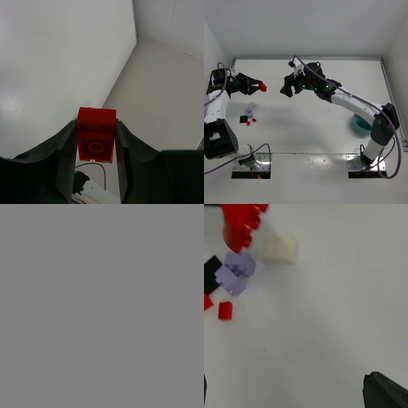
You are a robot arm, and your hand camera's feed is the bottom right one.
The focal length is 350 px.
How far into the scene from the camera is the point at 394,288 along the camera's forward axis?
1.406 ft

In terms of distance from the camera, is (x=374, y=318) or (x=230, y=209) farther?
(x=374, y=318)

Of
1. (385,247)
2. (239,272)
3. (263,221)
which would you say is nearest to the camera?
(385,247)

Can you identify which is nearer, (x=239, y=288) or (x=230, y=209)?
(x=230, y=209)

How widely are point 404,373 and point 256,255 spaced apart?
258mm

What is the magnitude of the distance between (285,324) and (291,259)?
0.091 metres

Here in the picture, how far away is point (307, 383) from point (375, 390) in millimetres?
287

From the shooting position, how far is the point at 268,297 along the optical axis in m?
0.468

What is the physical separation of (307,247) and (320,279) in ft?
0.173

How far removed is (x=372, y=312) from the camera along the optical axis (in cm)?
42.4

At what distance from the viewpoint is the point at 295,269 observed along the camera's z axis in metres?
0.475

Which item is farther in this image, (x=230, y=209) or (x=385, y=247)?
(x=385, y=247)

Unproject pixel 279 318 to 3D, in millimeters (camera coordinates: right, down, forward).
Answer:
(-35, 16, 453)

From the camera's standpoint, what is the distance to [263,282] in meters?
0.480

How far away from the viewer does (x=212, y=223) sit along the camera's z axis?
0.546m

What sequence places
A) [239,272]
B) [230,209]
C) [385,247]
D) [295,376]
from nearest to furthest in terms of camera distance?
1. [230,209]
2. [295,376]
3. [385,247]
4. [239,272]

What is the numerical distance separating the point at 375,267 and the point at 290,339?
0.458ft

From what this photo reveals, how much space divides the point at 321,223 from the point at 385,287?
0.435 ft

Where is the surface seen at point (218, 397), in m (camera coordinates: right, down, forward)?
(-0.111, 0.115, 0.432)

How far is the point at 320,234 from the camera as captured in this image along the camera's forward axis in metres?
0.486

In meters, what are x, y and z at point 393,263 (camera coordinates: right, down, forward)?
(0.108, -0.053, 0.442)

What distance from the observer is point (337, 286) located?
17.70 inches

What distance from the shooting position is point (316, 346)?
0.425 meters
